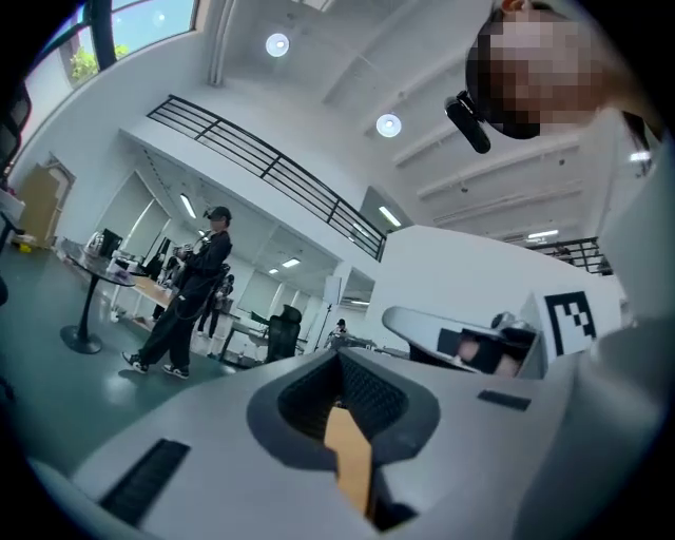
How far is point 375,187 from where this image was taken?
400.8 centimetres

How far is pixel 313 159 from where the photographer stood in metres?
2.999

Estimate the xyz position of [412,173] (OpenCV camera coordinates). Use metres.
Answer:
(2.503, -3.192, 4.462)

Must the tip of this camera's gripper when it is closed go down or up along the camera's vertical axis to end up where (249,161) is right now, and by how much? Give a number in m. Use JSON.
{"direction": "up", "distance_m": 1.932}

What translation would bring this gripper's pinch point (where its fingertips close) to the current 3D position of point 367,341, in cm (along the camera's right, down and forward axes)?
(45.0, 99.7, 211.1)

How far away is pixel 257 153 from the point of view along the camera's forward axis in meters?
2.334

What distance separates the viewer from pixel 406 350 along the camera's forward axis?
83.74 inches

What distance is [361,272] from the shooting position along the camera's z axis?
10.814ft

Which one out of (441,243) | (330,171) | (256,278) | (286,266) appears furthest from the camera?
(256,278)

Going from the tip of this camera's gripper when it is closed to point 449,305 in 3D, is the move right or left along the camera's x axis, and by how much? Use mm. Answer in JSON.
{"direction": "right", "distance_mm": 1604}

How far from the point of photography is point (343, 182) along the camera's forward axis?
11.231 ft

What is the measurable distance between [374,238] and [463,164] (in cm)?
375.1

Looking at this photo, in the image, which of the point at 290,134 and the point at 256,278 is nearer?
the point at 290,134

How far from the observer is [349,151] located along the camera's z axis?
3524 mm

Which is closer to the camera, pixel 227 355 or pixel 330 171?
pixel 227 355

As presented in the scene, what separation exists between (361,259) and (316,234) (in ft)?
3.531

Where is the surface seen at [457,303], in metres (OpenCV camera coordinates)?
(1.683, 0.458, 1.891)

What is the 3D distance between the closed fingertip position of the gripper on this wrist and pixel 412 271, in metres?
2.977

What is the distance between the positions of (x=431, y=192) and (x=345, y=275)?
433.0cm

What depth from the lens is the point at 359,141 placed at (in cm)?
367.8

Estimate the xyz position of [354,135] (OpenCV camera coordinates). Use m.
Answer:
(0.504, -3.729, 3.600)

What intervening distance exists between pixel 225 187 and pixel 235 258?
412.9cm

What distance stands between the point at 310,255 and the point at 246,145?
8.750ft

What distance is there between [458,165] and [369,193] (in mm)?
2942

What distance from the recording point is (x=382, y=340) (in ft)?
8.348

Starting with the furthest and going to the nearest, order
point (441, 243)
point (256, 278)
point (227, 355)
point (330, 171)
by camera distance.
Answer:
point (256, 278) → point (330, 171) → point (441, 243) → point (227, 355)

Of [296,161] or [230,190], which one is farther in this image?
[296,161]
